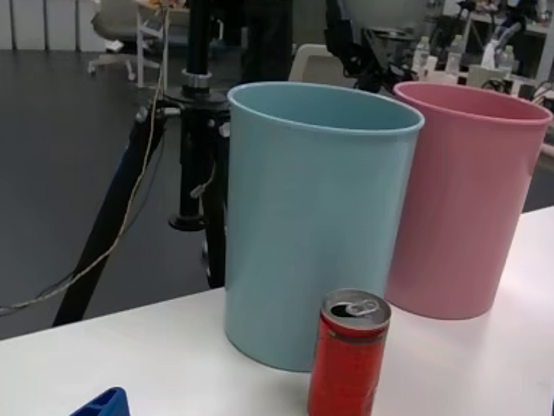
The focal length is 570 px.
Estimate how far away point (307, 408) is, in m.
0.453
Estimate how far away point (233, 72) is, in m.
6.131
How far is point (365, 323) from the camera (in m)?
0.405
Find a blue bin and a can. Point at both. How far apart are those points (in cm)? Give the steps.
Blue bin: at (311, 221), depth ~ 43.8 cm
Can: at (346, 361), depth ~ 40.8 cm
Offset across the image ~ 10.4 cm
Depth offset = 43.8 - 40.8 = 3.0 cm
Distance = sqrt(offset across the image**2 + depth offset**2) = sqrt(10.4**2 + 3.0**2) = 10.8 cm
